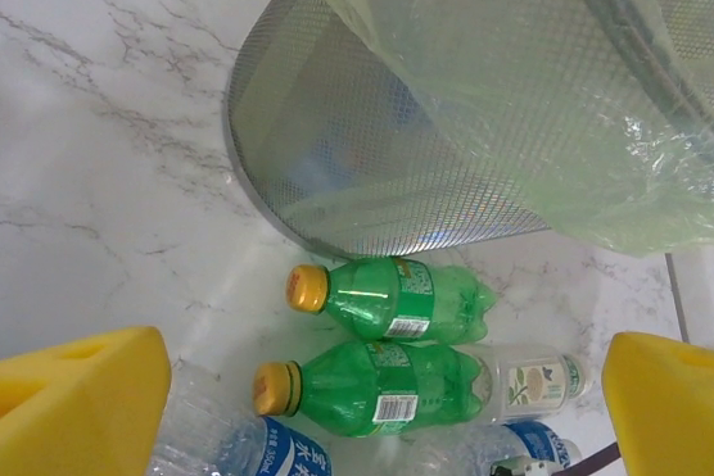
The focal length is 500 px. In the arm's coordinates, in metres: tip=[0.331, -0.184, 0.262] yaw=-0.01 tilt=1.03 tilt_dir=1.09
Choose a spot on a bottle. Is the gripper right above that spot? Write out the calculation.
Bottle: at (396, 298)
Spot straight below the gripper: (124, 369)
Error right in the picture ≈ 0.148 m
Error up in the picture ≈ 0.049 m
Picture right, in the arm's axes = (cos(yaw), sin(yaw)) = (cos(-0.01), sin(-0.01)) = (1.000, -0.010)
Picture up, in the arm's axes = (-sin(yaw), cos(yaw)) = (0.010, 1.000)
Move = error right × picture right + error up × picture up = 0.148 × (1.000, -0.010) + 0.049 × (0.010, 1.000) = (0.148, 0.048) m
Goal = tip + move = (0.331, -0.184) + (0.148, 0.048) = (0.479, -0.136) m
Distance to move = √(0.148² + 0.048²) = 0.156 m
Lined up (within 0.02 m)? 0.156 ≥ 0.02, so no
